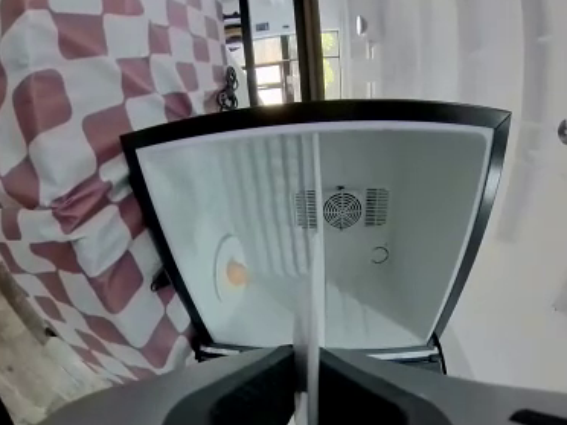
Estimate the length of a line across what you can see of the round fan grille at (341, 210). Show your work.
True size ~ 7.8 cm
Edges: (329, 223), (356, 196)
Apparent size = sqrt((356 - 329)**2 + (223 - 196)**2) = 38 px
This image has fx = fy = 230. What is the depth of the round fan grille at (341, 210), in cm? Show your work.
Depth = focal length * true size / apparent size = 230 * 7.8 / 38 = 47.2 cm
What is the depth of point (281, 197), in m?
0.471
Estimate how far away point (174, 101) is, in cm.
35.4
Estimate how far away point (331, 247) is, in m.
0.521
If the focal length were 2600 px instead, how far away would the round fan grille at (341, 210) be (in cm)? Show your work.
Depth = focal length * true size / apparent size = 2600 * 7.8 / 38 = 533.7 cm
